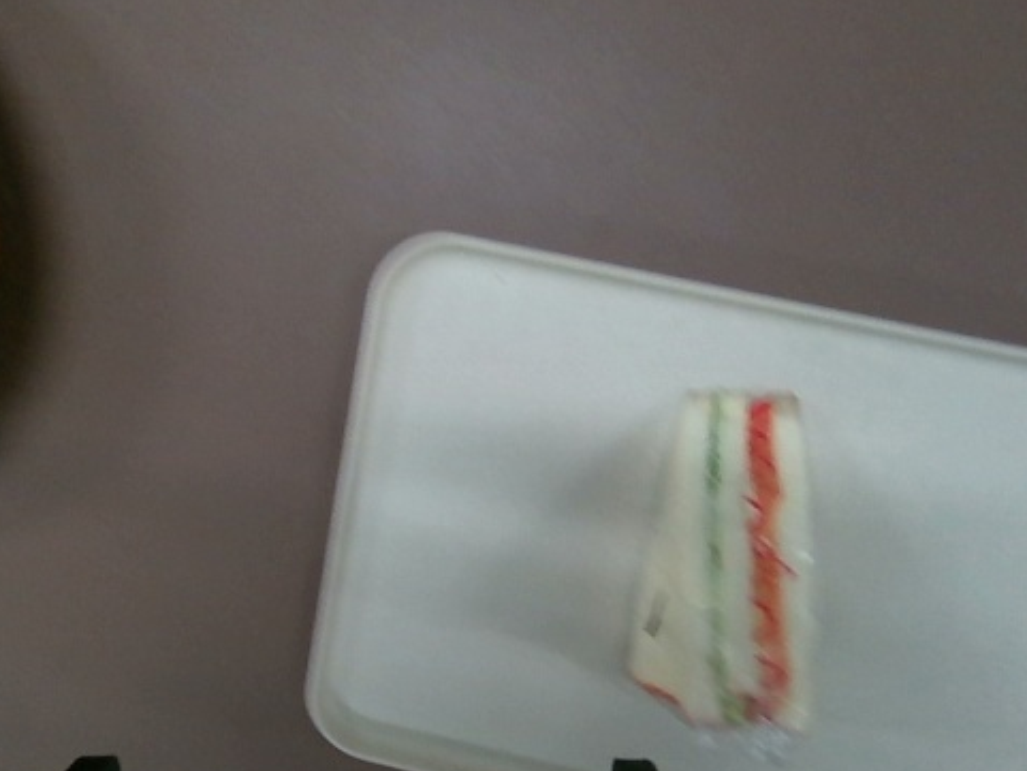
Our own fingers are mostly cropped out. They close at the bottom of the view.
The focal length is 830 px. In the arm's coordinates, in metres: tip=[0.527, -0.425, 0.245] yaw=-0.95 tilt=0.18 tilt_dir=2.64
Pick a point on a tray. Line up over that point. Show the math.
Tray: pixel (494, 470)
Going straight down, the gripper lands at: (488, 490)
Offset right in the picture: about 0.002 m
Offset up in the picture: about 0.010 m
Picture right, in the arm's axes = (cos(yaw), sin(yaw)) = (cos(-0.95), sin(-0.95)) = (0.582, -0.813)
Picture up, in the arm's axes = (-sin(yaw), cos(yaw)) = (0.813, 0.582)
Move = offset right * picture right + offset up * picture up = 0.002 * (0.582, -0.813) + 0.010 * (0.813, 0.582) = (0.009, 0.004) m
Target = tip + move = (0.527, -0.425) + (0.009, 0.004) = (0.536, -0.421) m
Length of the move = sqrt(0.009^2 + 0.004^2) = 0.010 m
Lined up to begin with (within 0.02 m)? 0.010 < 0.02, so yes
